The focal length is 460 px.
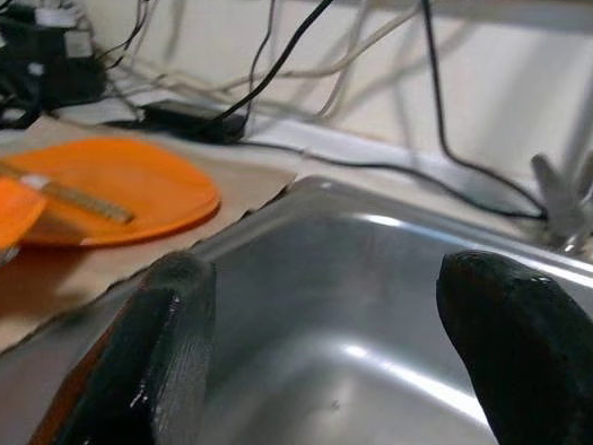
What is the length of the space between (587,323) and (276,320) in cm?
38.2

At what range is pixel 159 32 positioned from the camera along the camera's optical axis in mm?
643

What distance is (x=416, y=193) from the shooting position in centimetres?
47.7

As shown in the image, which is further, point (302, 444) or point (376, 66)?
point (376, 66)

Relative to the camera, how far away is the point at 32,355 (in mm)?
233

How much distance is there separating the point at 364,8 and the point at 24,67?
18.93 inches

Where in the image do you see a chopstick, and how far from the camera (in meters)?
(58, 191), 0.379 meters

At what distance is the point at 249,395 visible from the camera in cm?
41.2

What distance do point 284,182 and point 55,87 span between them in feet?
1.358

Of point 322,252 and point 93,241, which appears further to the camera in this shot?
point 322,252

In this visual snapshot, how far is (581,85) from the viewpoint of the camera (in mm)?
405

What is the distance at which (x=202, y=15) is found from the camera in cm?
59.0

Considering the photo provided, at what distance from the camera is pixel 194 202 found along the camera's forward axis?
0.389 m

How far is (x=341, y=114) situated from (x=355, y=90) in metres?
0.033

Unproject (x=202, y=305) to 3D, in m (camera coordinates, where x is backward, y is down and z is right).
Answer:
(-0.086, 0.016, -0.018)

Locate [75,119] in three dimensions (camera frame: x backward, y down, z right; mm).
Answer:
(-619, -142, -305)

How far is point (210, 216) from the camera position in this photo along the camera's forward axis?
0.374 meters

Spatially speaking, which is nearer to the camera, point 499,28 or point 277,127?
point 499,28
